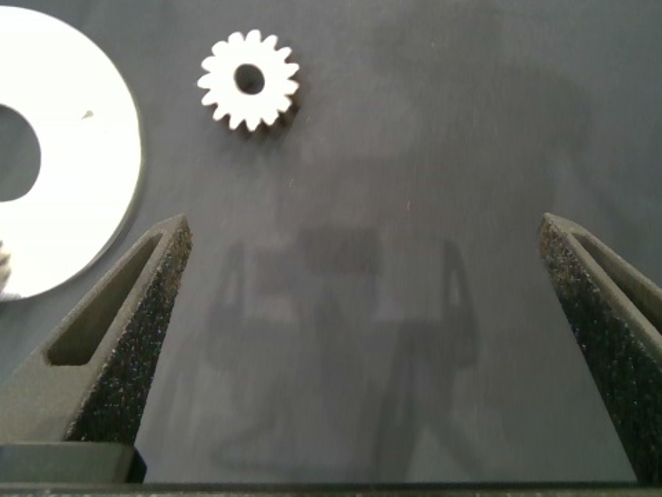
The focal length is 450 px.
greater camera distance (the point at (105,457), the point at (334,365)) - the point at (334,365)
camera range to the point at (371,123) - 21.9 cm
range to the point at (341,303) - 22.2 cm
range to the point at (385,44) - 21.8 cm
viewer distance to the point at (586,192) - 22.1 cm
